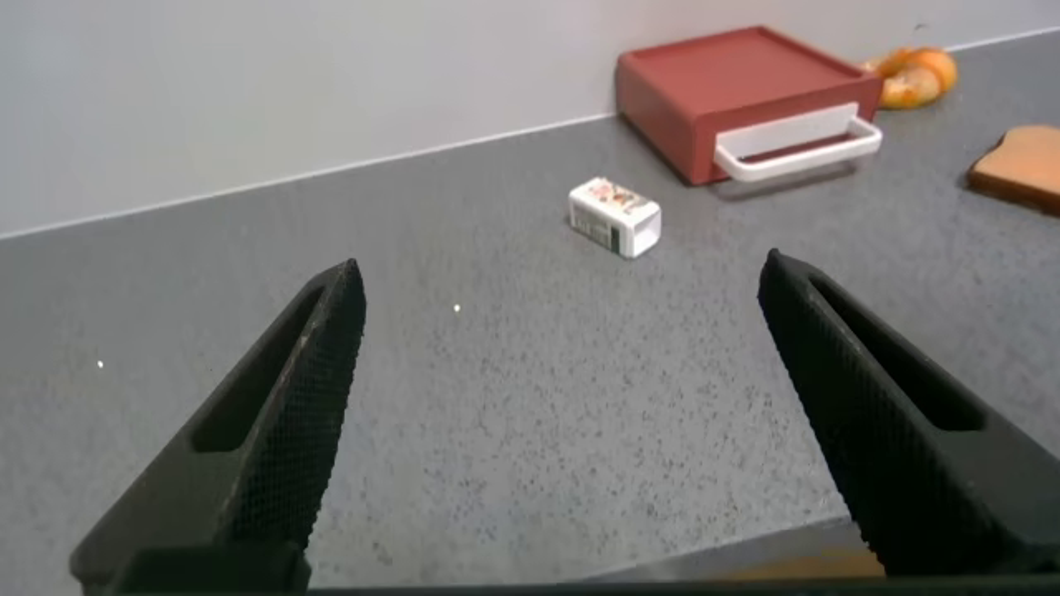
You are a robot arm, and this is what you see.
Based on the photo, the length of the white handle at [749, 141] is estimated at 6 in.
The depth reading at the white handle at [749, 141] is 21 in.
